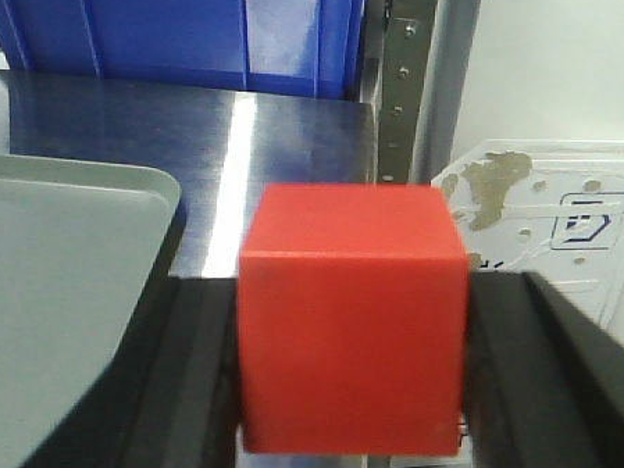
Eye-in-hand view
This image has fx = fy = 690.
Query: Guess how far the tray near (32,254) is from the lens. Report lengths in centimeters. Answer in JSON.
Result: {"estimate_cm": 42.0}
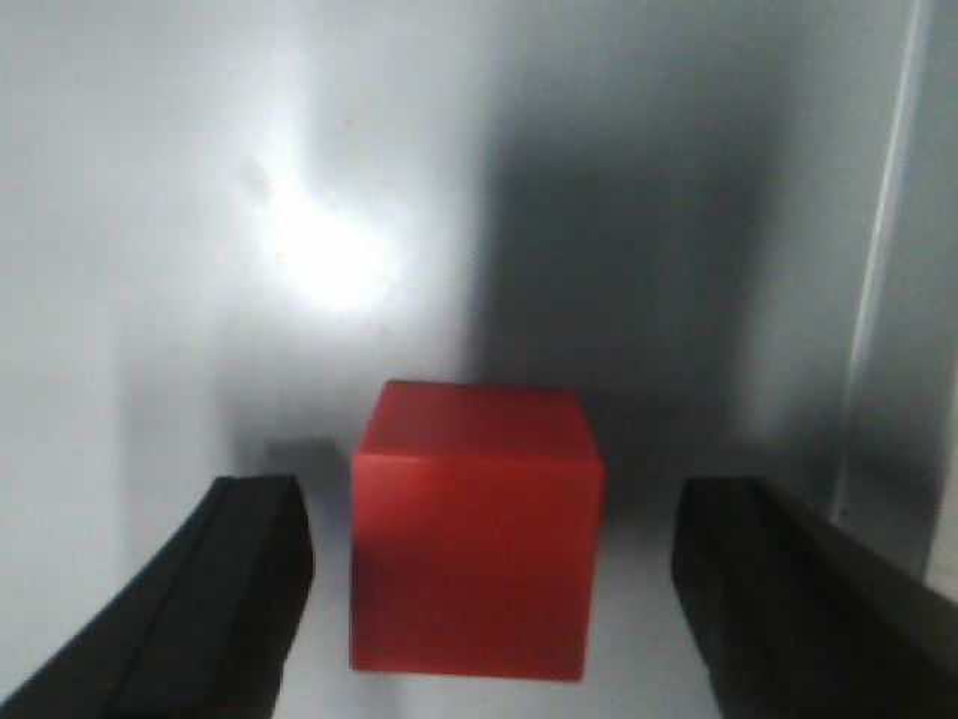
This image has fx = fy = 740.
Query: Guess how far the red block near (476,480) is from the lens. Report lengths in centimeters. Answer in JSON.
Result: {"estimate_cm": 10.5}
